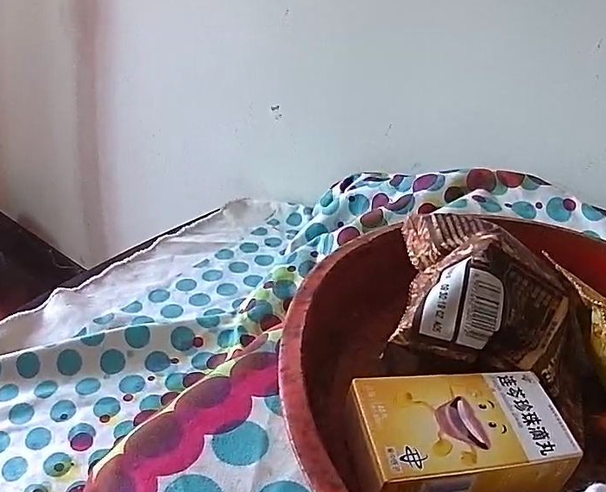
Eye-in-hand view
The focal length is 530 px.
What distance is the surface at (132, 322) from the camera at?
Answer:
52.0 cm
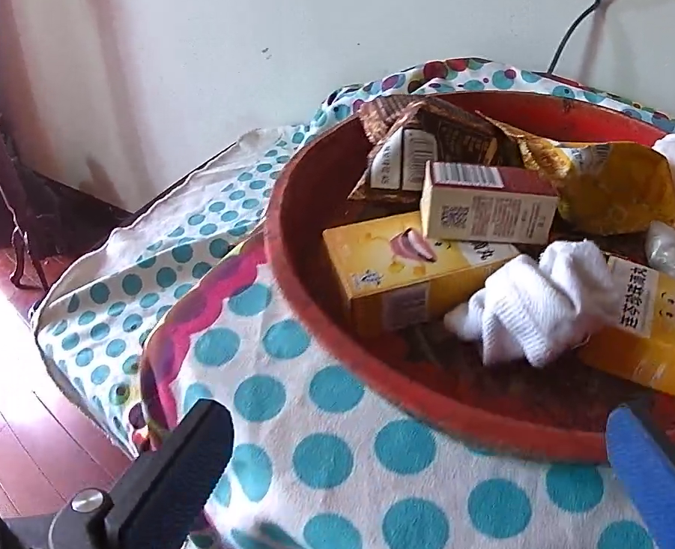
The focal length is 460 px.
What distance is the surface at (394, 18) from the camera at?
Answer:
53.2 cm
